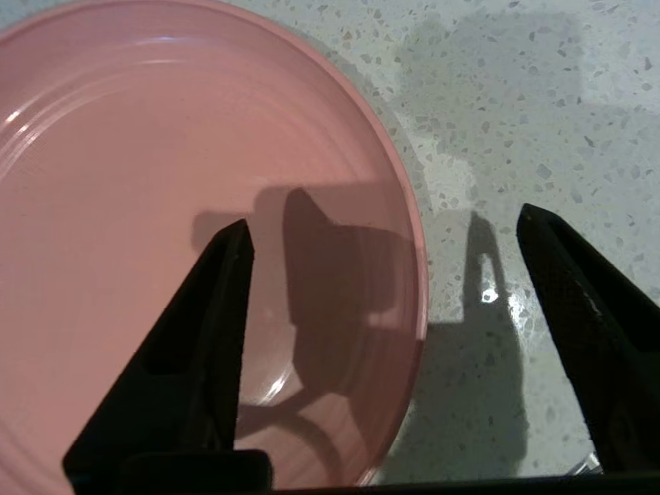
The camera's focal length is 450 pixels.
How far is point x=607, y=350 from me, looking through this camera, in cm? Format: JSON

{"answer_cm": 8.2}

distance from camera to point x=173, y=74, in cm? Format: JSON

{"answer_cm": 17.5}

Tell me how much more distant point x=147, y=59 is than point x=511, y=441. [cm] Format: JSON

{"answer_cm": 2.5}

What's the distance to the speckled table located at x=602, y=137 from the camera position, in cm? Format: JSON

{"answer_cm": 15.7}

In this picture, how far from the camera is point x=476, y=467, in cm? Format: JSON

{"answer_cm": 15.2}

what's the real distance the speckled table located at x=602, y=137 to point x=421, y=86
[cm] Format: JSON

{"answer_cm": 6.9}

